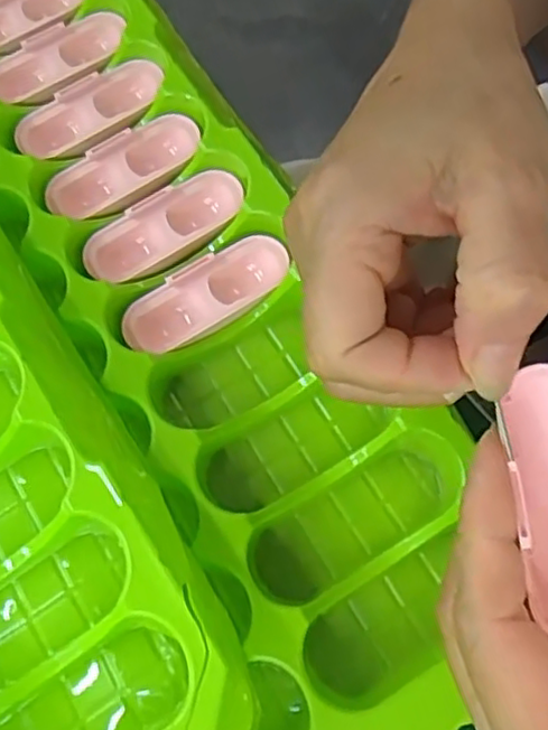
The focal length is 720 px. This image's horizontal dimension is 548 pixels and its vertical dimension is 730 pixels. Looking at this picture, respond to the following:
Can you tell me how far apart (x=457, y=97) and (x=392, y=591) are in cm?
15.4

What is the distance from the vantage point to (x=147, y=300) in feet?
0.847

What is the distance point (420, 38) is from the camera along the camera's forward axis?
0.640ft

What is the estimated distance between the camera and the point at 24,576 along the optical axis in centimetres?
21.7

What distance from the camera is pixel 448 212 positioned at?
18.7 cm

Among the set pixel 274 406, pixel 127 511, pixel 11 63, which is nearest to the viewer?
pixel 127 511

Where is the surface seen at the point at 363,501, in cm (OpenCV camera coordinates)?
(3.0, 4.5, 25.1)

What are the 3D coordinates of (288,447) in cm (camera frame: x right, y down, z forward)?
(0.5, 2.8, 25.6)

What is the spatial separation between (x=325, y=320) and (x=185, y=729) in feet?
0.349

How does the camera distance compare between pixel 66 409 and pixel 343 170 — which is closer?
pixel 343 170

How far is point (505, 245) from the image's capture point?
0.169 metres

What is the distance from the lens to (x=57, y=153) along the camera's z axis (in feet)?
0.903

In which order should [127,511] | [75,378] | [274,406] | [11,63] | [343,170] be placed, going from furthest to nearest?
[11,63], [274,406], [75,378], [127,511], [343,170]

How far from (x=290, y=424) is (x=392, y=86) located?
0.120m

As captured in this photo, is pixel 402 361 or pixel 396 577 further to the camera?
pixel 396 577

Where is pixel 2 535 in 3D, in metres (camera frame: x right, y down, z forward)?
(-0.084, 0.052, 0.220)

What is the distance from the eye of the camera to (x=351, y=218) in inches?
6.92

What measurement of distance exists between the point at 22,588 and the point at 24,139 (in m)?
0.171

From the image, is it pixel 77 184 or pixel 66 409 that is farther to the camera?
pixel 77 184

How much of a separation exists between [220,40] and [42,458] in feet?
3.641

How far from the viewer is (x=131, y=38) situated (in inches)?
10.92

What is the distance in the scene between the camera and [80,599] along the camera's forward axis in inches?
8.43
